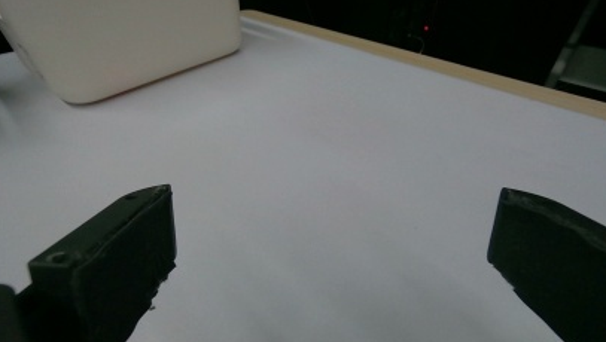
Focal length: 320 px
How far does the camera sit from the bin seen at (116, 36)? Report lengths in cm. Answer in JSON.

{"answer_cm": 33.2}

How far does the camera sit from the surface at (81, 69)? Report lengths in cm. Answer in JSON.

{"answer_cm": 32.3}

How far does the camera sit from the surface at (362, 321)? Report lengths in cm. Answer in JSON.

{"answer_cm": 16.8}

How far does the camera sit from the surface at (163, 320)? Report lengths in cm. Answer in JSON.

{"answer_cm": 17.0}

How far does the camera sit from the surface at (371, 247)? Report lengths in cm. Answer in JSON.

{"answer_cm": 20.3}

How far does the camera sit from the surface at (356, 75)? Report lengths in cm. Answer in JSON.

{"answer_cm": 39.6}

